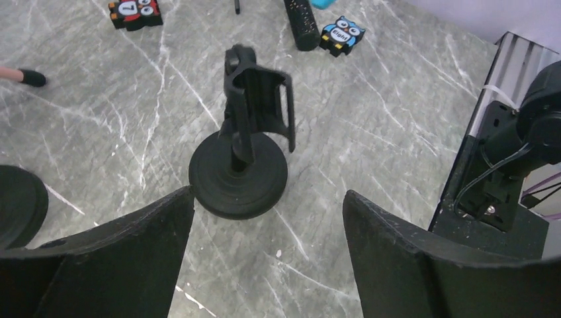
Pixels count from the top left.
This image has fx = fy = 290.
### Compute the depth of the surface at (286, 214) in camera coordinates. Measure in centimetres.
The depth is 33 centimetres.

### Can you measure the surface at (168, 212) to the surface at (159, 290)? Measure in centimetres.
Close to 3 centimetres.

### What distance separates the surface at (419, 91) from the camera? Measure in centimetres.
Somewhere near 43 centimetres.

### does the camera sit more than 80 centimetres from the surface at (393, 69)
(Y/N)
N.

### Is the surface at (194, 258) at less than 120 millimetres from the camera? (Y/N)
N.

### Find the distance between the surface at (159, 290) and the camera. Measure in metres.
I'd estimate 0.11 metres.

